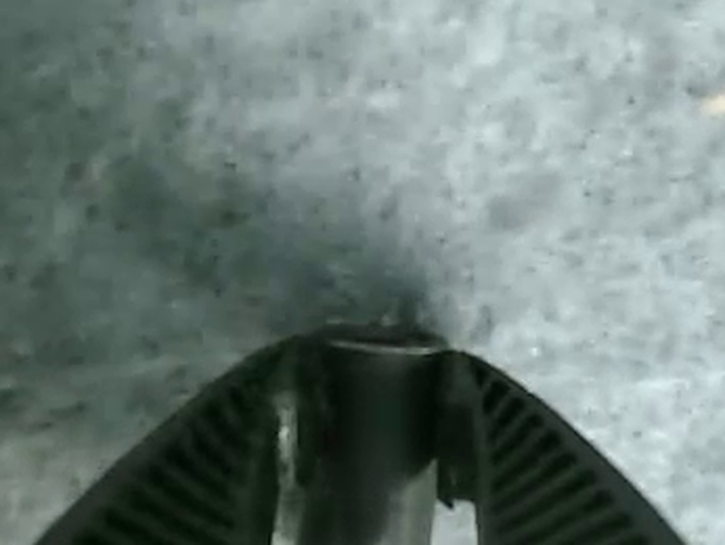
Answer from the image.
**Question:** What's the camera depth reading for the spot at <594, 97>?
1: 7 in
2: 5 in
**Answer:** 2

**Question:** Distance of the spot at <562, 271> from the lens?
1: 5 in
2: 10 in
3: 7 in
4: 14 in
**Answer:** 1

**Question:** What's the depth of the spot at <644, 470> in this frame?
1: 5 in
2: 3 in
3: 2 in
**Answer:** 1

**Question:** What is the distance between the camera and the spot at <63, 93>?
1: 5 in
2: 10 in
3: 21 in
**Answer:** 1

